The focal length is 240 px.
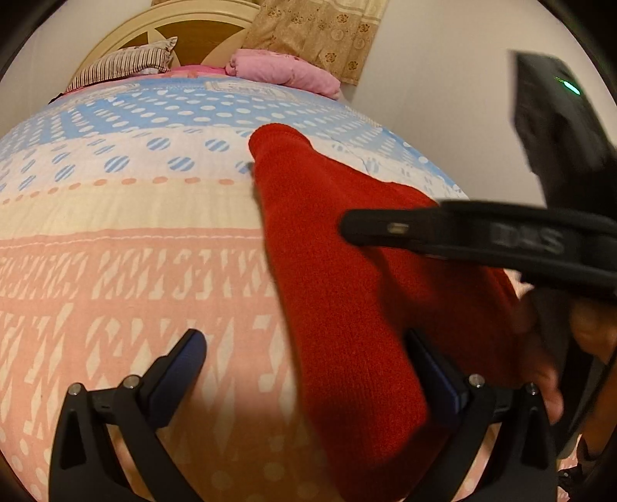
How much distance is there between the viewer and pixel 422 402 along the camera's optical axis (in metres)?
0.07

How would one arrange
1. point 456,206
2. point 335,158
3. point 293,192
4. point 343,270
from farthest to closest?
1. point 335,158
2. point 293,192
3. point 343,270
4. point 456,206

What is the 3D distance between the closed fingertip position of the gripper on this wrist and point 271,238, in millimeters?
55

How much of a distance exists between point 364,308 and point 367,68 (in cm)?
189.0

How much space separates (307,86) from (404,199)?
1015 mm

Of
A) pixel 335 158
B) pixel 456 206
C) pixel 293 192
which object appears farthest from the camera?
pixel 335 158

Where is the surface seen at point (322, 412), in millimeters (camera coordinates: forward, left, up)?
(86, -9, -64)

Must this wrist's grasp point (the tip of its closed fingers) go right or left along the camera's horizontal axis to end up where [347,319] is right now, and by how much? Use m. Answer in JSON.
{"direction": "right", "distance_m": 0.021}

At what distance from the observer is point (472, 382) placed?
6.2 cm

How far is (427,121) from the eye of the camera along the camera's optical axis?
4.119 feet

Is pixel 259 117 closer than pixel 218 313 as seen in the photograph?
No

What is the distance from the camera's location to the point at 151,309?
10.4 cm

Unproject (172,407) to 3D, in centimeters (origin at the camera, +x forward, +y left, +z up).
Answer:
(6.7, 4.9, -5.5)

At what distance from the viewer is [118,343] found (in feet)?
0.28

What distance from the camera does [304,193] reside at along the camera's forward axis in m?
0.14

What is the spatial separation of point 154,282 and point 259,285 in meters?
0.06

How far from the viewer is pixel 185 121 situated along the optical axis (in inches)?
11.55

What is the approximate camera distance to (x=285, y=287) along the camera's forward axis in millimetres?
126

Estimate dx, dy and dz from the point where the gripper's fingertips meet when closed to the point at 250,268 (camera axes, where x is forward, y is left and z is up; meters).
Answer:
(0.014, 0.031, 0.031)

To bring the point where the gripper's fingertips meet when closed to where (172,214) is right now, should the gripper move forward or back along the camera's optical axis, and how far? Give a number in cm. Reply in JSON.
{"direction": "forward", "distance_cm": 2.4}

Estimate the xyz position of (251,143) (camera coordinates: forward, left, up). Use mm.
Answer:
(212, 50, 121)

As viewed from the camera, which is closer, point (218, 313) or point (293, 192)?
point (218, 313)

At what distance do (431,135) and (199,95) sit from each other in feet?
4.87

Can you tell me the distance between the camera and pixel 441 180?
18.87 inches

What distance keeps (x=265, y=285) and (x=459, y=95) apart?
169.6 centimetres

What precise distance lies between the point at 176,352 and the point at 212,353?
2.3 centimetres

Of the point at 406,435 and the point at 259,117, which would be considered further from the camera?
the point at 259,117
